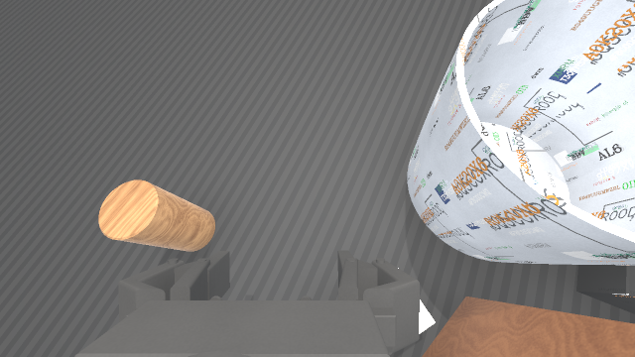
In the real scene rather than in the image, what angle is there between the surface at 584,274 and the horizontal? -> 90°.
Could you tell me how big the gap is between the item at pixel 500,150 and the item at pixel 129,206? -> 0.175 metres.
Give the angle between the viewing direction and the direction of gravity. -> 23°.
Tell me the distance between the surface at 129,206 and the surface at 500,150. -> 0.204 metres.
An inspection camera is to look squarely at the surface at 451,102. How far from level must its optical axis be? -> 1°.
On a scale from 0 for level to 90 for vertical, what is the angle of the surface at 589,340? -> 90°.
